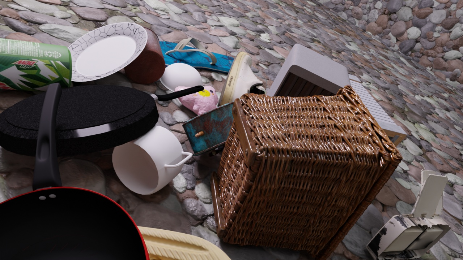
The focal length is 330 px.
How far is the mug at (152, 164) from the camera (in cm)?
50.0
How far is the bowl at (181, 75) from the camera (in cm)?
79.5
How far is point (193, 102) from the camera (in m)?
0.702
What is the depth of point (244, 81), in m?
0.793
